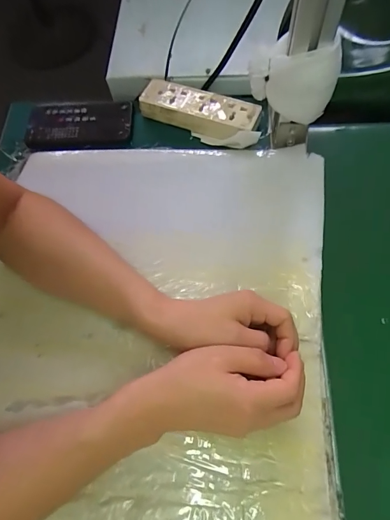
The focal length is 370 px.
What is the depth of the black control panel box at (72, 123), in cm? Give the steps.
Edge pixels: (26, 129), (131, 123)
Physical size ≈ 15.9 cm
Size in the image = sqrt((131 - 26)^2 + (129 - 123)^2) = 105 px
Distance from the camera = focal length * physical size / size in the image = 370 * 15.9 / 105 = 56.0 cm
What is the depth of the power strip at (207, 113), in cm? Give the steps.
Edge pixels: (140, 96), (255, 127)
Physical size ≈ 17.2 cm
Size in the image = sqrt((255 - 140)^2 + (127 - 96)^2) = 119 px
Distance from the camera = focal length * physical size / size in the image = 370 * 17.2 / 119 = 53.5 cm
